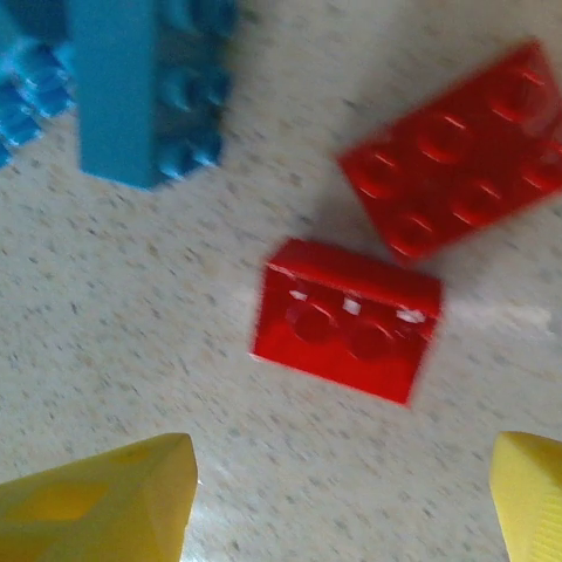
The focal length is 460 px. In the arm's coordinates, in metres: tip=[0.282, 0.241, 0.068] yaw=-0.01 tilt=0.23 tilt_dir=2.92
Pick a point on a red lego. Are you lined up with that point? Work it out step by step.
Red lego: pixel (348, 319)
Where the gripper would land: (370, 361)
Error right in the picture ≈ -0.006 m
Error up in the picture ≈ 0.012 m
Picture right, in the arm's axes = (cos(yaw), sin(yaw)) = (cos(-0.01), sin(-0.01)) = (1.000, -0.010)
Picture up, in the arm's axes = (-sin(yaw), cos(yaw)) = (0.010, 1.000)
Move = error right × picture right + error up × picture up = -0.006 × (1.000, -0.010) + 0.012 × (0.010, 1.000) = (-0.006, 0.012) m
Target = tip + move = (0.282, 0.241) + (-0.006, 0.012) = (0.276, 0.253) m
Length of the move = √((-0.006)² + 0.012²) = 0.013 m
Lined up (within 0.02 m)? 0.013 < 0.02, so yes
